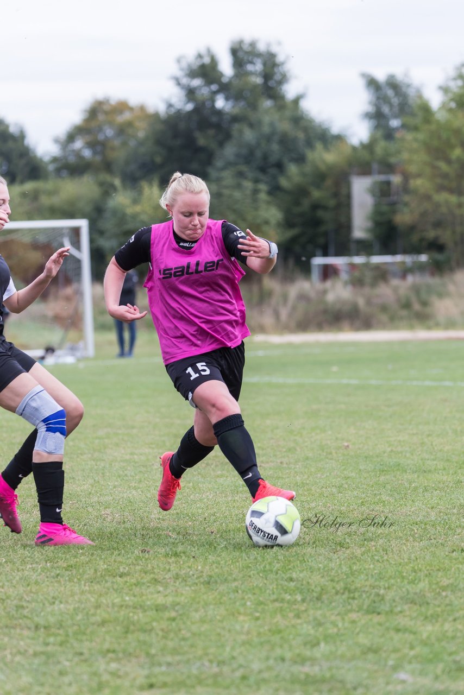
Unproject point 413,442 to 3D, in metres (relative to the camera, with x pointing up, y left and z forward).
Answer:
(-0.86, -1.64, 8.04)

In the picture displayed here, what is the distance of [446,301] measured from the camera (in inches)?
1127

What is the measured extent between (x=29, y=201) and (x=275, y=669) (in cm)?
5466

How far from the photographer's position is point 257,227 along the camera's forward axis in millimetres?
42469

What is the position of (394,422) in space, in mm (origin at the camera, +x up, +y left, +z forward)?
(-786, -1712, 9398)

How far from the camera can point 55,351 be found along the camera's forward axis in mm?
21812

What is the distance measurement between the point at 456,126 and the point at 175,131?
25.4m

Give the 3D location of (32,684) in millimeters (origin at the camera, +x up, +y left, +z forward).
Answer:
(-1059, 627, 2807)

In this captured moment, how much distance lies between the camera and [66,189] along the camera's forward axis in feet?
188

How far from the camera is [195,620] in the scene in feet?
11.0

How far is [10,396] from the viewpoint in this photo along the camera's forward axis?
4.70 metres

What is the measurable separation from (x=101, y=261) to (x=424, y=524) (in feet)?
169

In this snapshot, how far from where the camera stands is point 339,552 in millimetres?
4328

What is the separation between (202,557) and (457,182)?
36.1 metres

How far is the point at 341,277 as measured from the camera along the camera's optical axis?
31531mm

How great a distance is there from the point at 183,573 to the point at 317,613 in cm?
84

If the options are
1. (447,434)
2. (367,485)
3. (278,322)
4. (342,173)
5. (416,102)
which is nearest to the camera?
(367,485)

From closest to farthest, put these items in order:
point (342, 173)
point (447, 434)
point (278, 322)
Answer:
point (447, 434)
point (278, 322)
point (342, 173)

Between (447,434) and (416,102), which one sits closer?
(447,434)

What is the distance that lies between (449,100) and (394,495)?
36.4 meters

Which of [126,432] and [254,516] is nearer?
[254,516]

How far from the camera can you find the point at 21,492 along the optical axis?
21.3ft

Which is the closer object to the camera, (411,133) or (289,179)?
(411,133)
